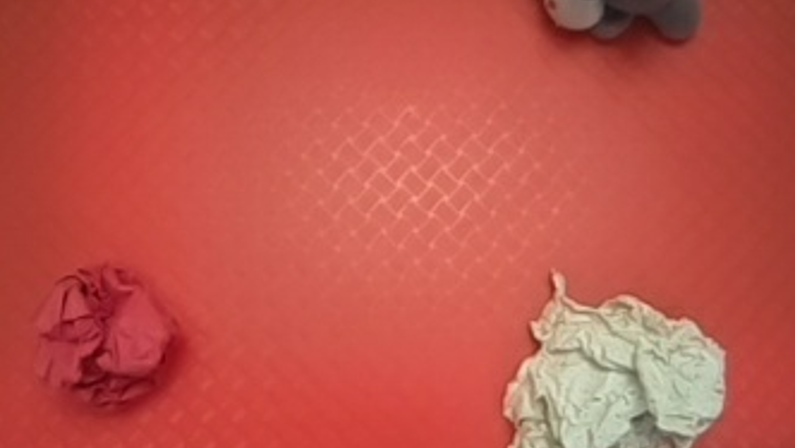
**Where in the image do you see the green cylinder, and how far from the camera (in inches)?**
not in this picture

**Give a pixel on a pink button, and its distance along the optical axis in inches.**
can't see any pink button

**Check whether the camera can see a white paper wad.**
yes

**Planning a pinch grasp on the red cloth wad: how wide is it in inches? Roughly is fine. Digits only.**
2

